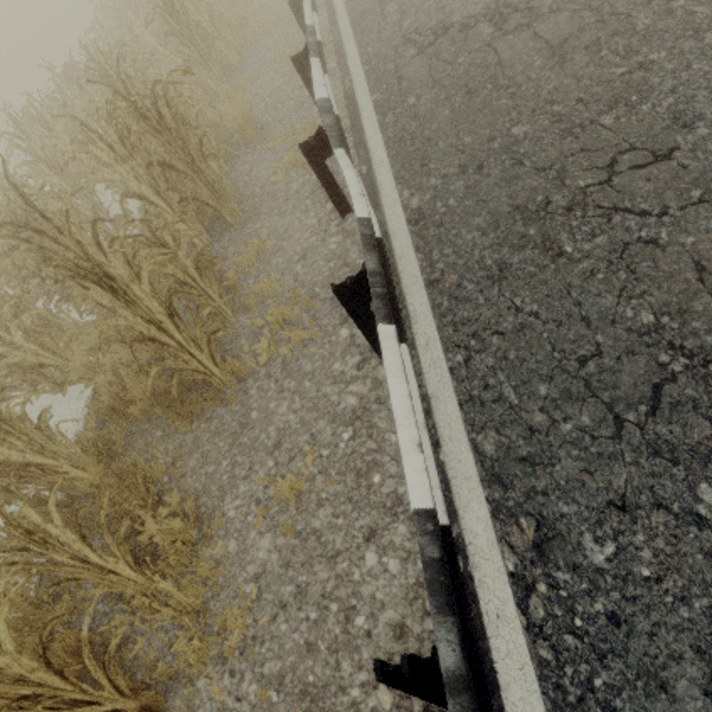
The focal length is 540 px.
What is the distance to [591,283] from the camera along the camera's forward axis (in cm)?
343

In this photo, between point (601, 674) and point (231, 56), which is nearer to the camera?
point (601, 674)

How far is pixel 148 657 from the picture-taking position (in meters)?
3.47

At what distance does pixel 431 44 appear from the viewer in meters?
6.04

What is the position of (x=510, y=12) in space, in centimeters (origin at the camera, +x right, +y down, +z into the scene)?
(165, -369, 561)

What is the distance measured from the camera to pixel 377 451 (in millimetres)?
3648

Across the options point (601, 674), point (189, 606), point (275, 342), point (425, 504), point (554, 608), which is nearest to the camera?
point (425, 504)

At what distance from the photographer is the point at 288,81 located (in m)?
7.81

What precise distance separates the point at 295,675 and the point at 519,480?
1.63m

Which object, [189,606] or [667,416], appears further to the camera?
[189,606]

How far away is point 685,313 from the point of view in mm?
3079

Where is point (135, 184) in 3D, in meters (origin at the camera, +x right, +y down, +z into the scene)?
(-2.29, -1.79, 5.25)

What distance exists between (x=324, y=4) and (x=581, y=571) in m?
9.70

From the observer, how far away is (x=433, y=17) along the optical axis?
21.0ft

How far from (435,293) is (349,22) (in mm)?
5869

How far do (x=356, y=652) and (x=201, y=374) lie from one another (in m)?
2.32

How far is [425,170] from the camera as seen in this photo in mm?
4831

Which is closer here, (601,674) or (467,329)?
(601,674)

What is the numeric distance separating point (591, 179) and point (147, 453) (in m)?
4.11

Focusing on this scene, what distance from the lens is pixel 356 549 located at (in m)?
3.37

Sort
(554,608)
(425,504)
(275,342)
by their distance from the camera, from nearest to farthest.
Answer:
(425,504), (554,608), (275,342)

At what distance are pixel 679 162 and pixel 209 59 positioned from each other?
7977mm

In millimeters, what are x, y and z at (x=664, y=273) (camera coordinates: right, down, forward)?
(1756, -493, 3256)
